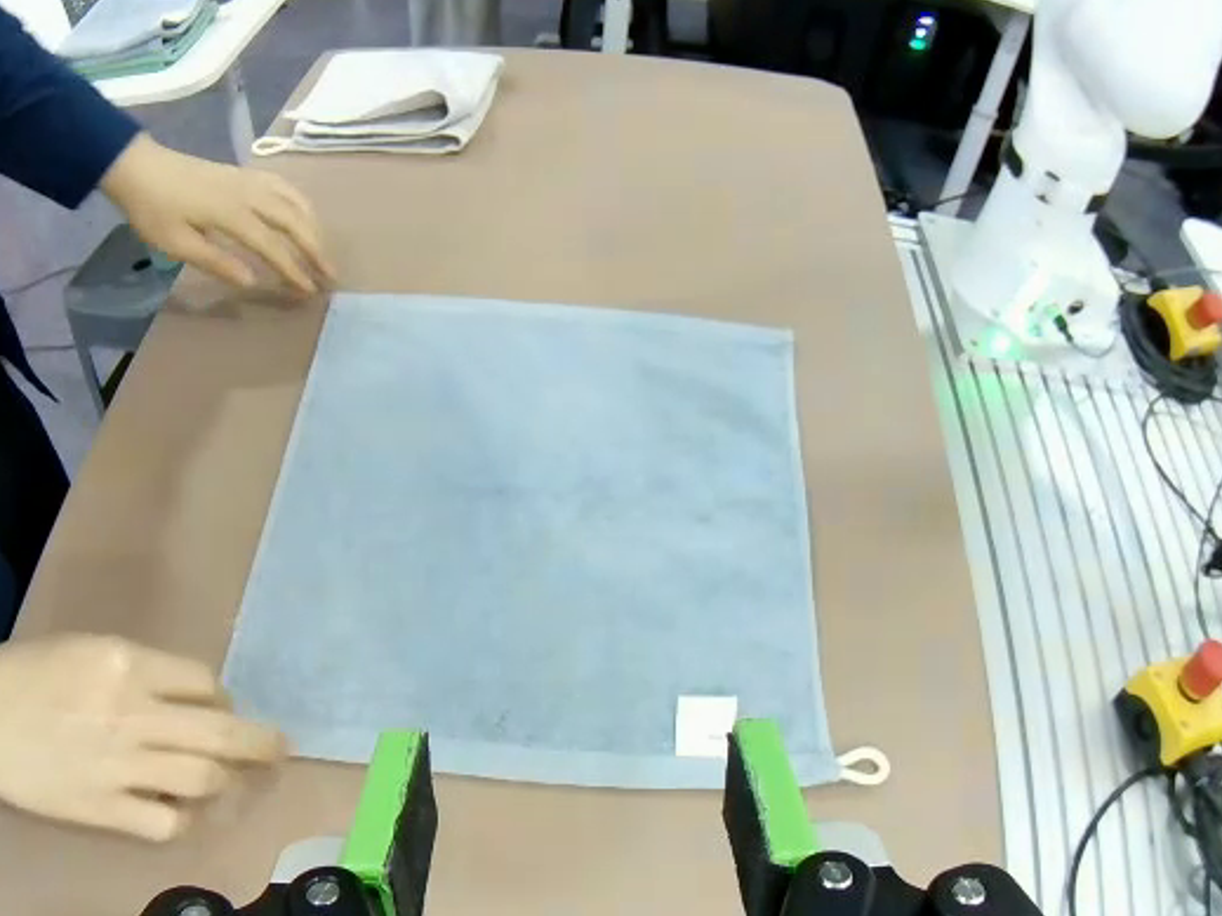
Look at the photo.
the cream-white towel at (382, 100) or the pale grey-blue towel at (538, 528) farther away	cream-white towel
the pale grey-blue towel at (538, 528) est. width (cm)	33.1
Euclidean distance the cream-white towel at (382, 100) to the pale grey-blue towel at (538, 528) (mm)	501
